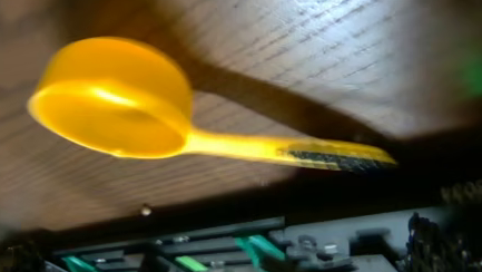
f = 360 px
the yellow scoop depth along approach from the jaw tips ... 4.9 centimetres
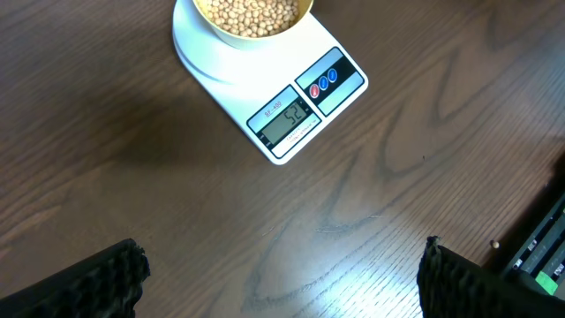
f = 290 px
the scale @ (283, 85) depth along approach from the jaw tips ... 25.4 centimetres
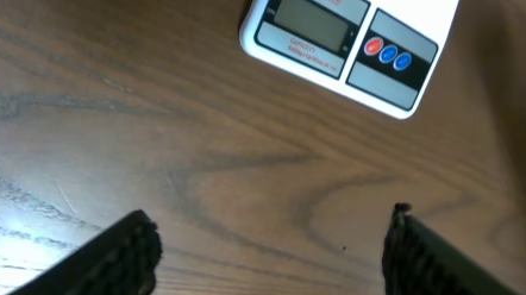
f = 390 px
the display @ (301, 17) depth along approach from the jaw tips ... 16.2 centimetres
